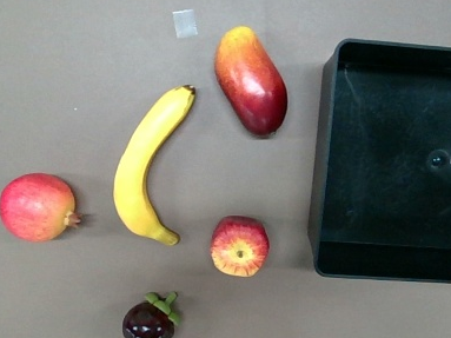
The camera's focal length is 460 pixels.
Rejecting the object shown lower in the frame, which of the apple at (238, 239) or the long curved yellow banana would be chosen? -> the long curved yellow banana
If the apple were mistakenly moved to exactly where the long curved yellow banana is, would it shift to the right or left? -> left
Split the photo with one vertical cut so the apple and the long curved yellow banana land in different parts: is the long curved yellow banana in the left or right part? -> left
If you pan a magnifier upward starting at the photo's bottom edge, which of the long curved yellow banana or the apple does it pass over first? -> the apple
